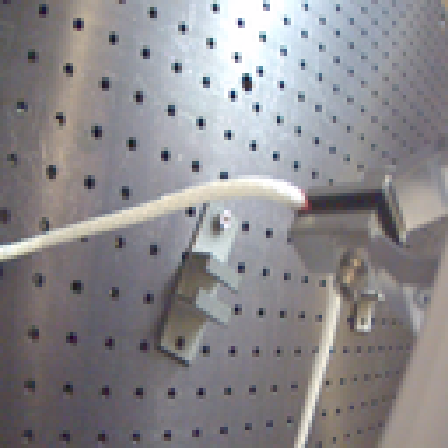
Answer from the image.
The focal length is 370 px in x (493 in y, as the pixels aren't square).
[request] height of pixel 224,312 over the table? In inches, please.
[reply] 1.1 inches
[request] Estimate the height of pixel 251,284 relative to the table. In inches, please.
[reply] 0.0 inches
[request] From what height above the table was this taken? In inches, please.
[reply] 8.8 inches
